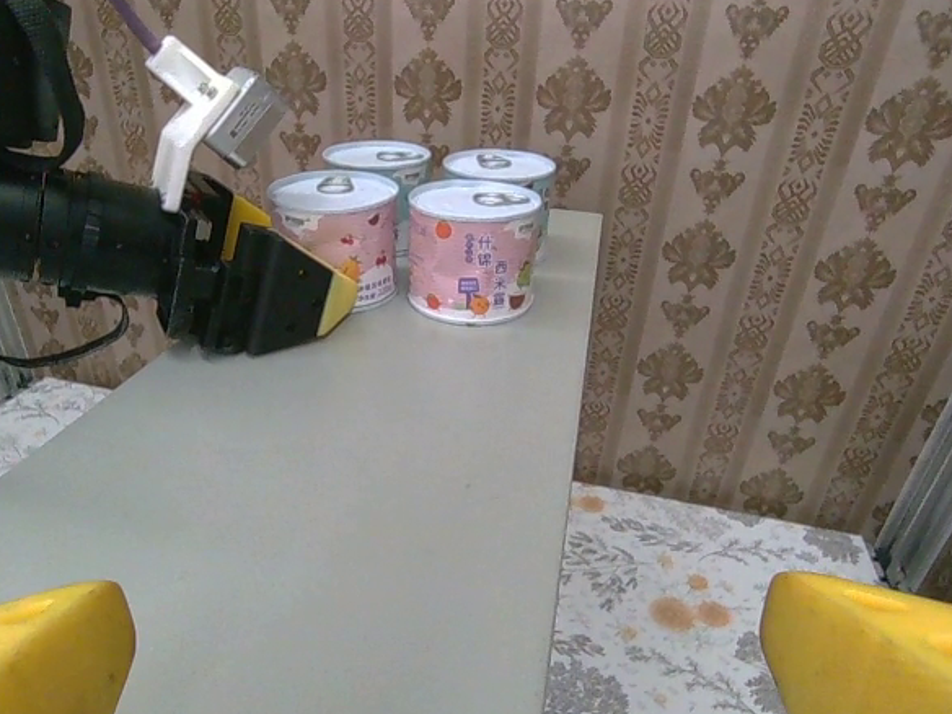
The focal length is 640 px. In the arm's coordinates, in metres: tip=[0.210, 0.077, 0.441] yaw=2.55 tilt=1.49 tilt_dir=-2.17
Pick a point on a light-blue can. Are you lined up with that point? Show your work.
Light-blue can: pixel (517, 167)
Going straight down, the gripper lands: below the image
Gap right in the image ≈ 0.055 m
Gap up in the image ≈ 0.366 m
Image right, in the arm's axes = (cos(yaw), sin(yaw)) = (cos(2.55), sin(2.55)) = (-0.830, 0.558)
Image up, in the arm's axes = (-sin(yaw), cos(yaw)) = (-0.558, -0.830)
Move = gap right × image right + gap up × image up = 0.055 × (-0.830, 0.558) + 0.366 × (-0.558, -0.830) = (-0.250, -0.273) m
New position = tip + move = (0.210, 0.077) + (-0.250, -0.273) = (-0.040, -0.196) m
Distance to move = √((-0.250)² + (-0.273)²) = 0.370 m
Lined up (within 0.02 m)? 0.370 ≥ 0.02, so no
